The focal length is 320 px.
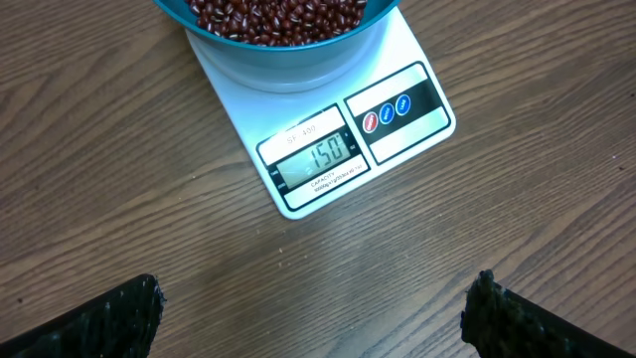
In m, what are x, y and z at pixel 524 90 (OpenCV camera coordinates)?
(0.172, -0.075, 0.268)

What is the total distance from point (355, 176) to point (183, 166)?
0.132 m

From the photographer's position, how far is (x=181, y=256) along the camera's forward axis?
9.56 inches

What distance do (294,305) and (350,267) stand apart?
0.051 m

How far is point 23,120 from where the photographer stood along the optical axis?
24.5 centimetres

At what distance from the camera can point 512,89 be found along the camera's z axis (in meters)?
0.268

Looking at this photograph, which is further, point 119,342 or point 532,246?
point 532,246

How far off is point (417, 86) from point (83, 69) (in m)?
0.259

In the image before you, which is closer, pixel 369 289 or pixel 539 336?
pixel 539 336

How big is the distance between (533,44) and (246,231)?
0.933 ft

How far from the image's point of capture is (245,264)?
0.803 ft

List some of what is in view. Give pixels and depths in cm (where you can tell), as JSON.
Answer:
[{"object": "bowl", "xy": [278, 40]}, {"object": "scale", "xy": [328, 149], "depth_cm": 23.7}]

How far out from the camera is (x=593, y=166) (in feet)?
0.873

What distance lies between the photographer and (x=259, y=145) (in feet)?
0.761

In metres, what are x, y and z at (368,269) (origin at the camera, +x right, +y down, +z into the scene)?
(0.038, 0.069, 0.249)

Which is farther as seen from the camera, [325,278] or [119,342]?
[325,278]

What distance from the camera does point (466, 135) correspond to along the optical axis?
10.32 inches

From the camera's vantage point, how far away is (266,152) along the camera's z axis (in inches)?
9.15
